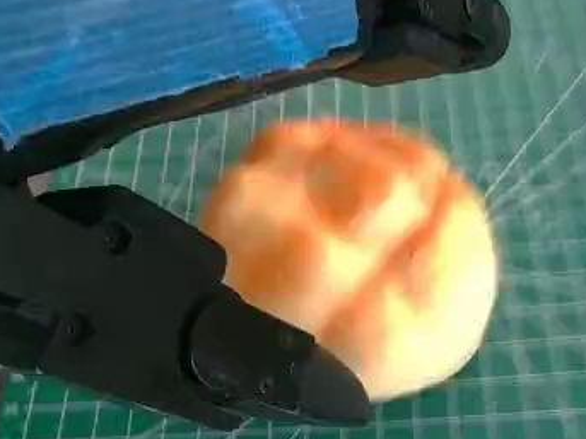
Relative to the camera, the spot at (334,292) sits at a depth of 14.0 centimeters.
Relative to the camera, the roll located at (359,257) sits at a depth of 14.2 centimeters.
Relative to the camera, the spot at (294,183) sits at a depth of 15.2 centimeters.
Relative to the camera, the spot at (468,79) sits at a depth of 22.0 centimeters.
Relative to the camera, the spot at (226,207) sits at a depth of 15.3 centimeters.
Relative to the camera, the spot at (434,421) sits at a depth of 16.5 centimeters.
